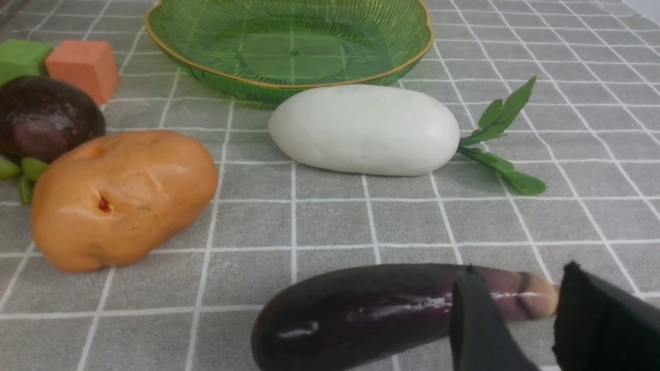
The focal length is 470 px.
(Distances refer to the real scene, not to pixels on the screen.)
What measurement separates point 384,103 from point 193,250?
0.145m

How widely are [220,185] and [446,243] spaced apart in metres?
0.149

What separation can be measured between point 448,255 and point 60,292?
0.688ft

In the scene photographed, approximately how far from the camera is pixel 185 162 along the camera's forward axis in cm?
24.2

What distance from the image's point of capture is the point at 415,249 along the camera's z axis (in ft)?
0.905

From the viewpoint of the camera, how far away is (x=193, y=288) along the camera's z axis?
247 mm

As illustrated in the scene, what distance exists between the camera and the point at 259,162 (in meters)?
0.325

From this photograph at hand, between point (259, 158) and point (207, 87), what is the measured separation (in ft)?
0.342

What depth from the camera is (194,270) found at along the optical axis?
10.08 inches

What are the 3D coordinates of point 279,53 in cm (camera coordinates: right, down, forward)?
(-5.7, -13.3, 44.2)

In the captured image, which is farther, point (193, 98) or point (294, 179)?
point (193, 98)

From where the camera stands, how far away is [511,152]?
1.147 ft

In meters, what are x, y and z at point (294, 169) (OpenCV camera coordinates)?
(-0.032, -0.017, 0.322)

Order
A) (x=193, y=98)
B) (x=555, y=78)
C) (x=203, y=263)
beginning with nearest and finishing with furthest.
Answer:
(x=203, y=263) → (x=193, y=98) → (x=555, y=78)

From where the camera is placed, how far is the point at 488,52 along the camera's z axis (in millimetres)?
465

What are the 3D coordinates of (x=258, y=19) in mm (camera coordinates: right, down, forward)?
(-84, -179, 480)

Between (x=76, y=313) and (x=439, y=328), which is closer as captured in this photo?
(x=439, y=328)

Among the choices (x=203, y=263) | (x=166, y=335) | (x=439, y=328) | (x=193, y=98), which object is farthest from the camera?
(x=193, y=98)

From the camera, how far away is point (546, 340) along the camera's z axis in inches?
9.29

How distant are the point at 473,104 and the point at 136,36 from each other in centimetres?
31.9

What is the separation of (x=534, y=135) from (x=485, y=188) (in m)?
0.084

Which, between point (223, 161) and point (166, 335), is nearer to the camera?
point (166, 335)

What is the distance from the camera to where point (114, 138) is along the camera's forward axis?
0.243 m
